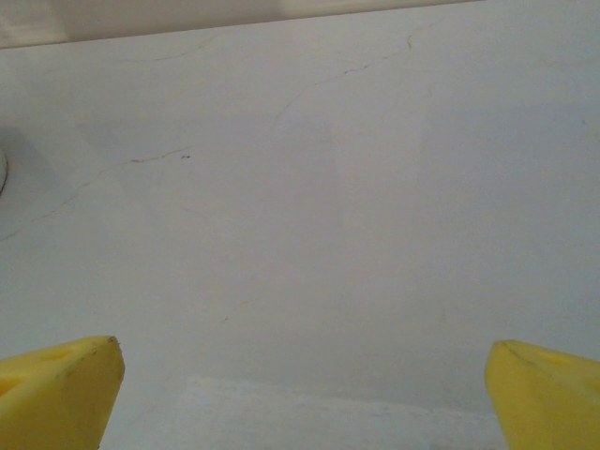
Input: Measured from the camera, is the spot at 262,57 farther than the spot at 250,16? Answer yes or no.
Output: No.
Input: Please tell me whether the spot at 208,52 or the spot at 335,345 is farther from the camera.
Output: The spot at 208,52.
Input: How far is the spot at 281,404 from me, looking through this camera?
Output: 15cm.
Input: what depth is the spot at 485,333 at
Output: 16cm.
